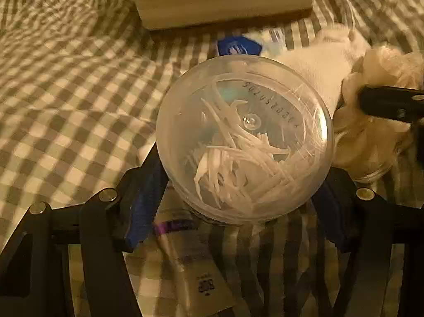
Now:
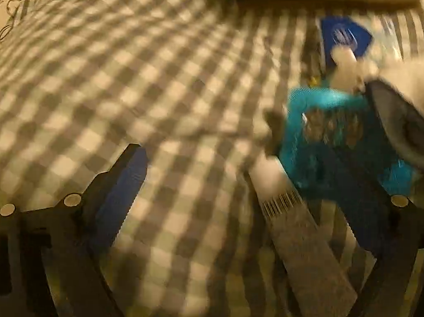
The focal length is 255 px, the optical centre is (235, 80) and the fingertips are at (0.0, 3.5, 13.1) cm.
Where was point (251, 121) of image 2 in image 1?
[156, 121]
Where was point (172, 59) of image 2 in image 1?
[97, 82]
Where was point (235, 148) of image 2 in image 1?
[147, 141]
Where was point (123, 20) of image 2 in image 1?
[61, 58]
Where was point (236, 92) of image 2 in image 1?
[149, 103]
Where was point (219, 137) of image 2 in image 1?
[134, 134]
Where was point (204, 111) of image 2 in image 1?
[123, 117]
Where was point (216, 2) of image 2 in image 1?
[134, 41]
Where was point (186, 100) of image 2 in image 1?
[109, 110]
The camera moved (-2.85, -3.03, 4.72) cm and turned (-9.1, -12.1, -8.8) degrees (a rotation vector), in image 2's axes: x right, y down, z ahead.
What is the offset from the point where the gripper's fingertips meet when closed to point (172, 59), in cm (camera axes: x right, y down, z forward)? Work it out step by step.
In image 1: (97, 82)
Lens distortion: significant, but it mostly cancels in the depth
With the camera's turn undone = (97, 82) rotated by (9.1, 12.1, 8.8) degrees = (163, 27)
Disparity in y = 27 - 59 = -32 px
Pixels from centre = 27 - 80 = -53 px
Depth = (focal length × move down - pixels from centre × move ahead) / disparity = (255 × (-3.03) - (-53) × 4.72) / (-32) = (-772.65 - (-250.16)) / (-32) = -522.49 / (-32) = 16.3 cm
Right of the camera = (x - centre x) × depth / focal length = (172 - 235) × 16.3 / 255 = -4.0 cm
Down from the camera = (y - centre y) × depth / focal length = (59 - 80) × 16.3 / 255 = -1.3 cm
Offset = (right, down, depth) - fingertips = (-4.0, -1.3, 16.3) - (0.0, 3.5, 13.1) = (-4.0, -4.8, 3.2) cm
Between the fingers? no
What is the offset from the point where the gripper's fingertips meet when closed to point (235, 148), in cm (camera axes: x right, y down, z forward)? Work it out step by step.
In image 1: (147, 141)
Lens distortion: small
With the camera's turn undone = (147, 141) rotated by (9.1, 12.1, 8.8) degrees = (200, 88)
Disparity in y = 88 - 148 = -60 px
Pixels from centre = 88 - 80 = 8 px
Depth = (focal length × move down - pixels from centre × move ahead) / disparity = (255 × (-3.03) - 8 × 4.72) / (-60) = (-772.65 - 37.76) / (-60) = -810.41 / (-60) = 13.5 cm
Right of the camera = (x - centre x) × depth / focal length = (235 - 235) × 13.5 / 255 = 0.0 cm
Down from the camera = (y - centre y) × depth / focal length = (148 - 80) × 13.5 / 255 = 3.6 cm
Offset = (right, down, depth) - fingertips = (0.0, 3.6, 13.5) - (0.0, 3.5, 13.1) = (0.0, 0.1, 0.4) cm
Between the fingers? yes
